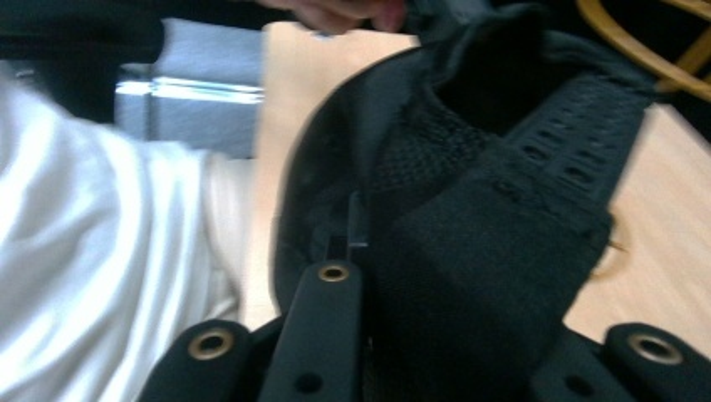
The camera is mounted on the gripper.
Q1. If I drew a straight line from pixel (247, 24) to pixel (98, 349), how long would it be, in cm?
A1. 130.5 centimetres

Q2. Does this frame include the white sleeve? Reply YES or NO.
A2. YES

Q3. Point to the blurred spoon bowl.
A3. can't see any blurred spoon bowl

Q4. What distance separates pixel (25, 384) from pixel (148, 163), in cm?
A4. 19.0 centimetres

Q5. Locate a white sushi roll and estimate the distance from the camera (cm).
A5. no white sushi roll in this image

